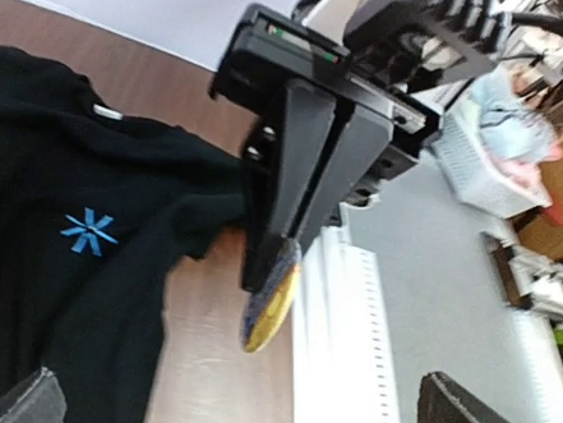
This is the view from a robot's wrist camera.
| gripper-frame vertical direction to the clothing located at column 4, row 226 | down |
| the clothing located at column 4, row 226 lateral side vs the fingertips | left |
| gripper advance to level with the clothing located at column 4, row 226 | 8.9 inches |
